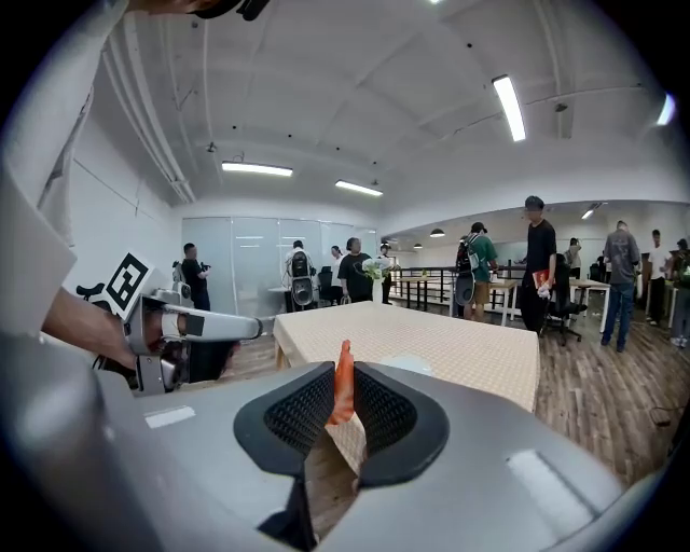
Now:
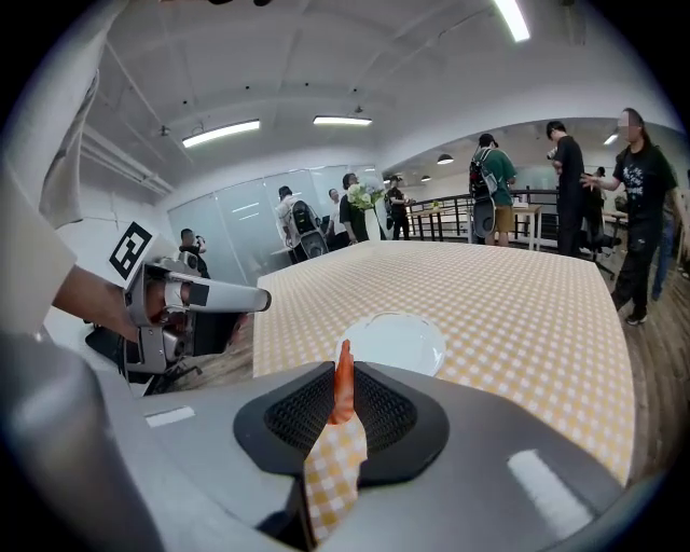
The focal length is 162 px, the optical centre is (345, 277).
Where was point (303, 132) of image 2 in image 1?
[324, 189]
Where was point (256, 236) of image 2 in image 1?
[257, 269]
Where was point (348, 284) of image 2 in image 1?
[366, 335]
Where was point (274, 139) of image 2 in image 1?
[298, 188]
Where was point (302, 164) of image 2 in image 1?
[315, 215]
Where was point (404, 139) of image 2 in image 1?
[406, 212]
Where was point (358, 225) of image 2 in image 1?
[356, 283]
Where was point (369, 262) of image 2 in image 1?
[376, 321]
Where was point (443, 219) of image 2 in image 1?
[429, 286]
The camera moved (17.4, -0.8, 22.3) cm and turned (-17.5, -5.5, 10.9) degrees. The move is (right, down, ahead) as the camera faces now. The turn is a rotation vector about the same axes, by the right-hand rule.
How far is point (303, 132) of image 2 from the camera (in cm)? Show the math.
In image 1: (324, 189)
Lens distortion: too large to triangulate
Estimated depth ≈ 299.3 cm
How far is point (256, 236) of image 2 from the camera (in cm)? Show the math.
In image 1: (257, 269)
Lens distortion: too large to triangulate
Estimated depth ≈ 313.4 cm
